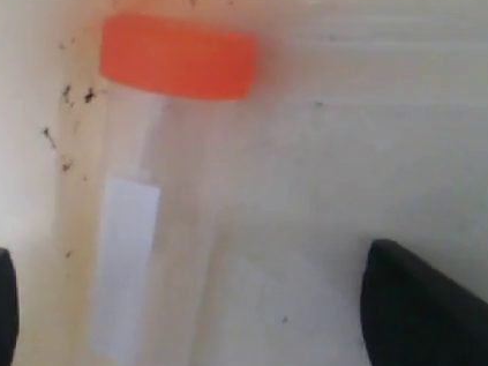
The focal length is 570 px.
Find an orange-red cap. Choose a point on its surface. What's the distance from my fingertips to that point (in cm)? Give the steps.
Where the fingertips would meet: pixel (187, 285), depth ≈ 12.0 cm
Orange-red cap: pixel (170, 57), depth ≈ 11.6 cm
Forward = object depth − fingertip depth = 11.6 − 12.0 = -0.4 cm
Right of the fingertips ≈ -0.3 cm
Down from the fingertips ≈ -4.8 cm
Total distance = √(forward² + right² + down²) = √((-0.4)² + (-0.3)² + (-4.8)²) = 4.8 cm
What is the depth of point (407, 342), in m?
0.10
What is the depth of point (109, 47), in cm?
12.4
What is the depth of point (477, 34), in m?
0.11
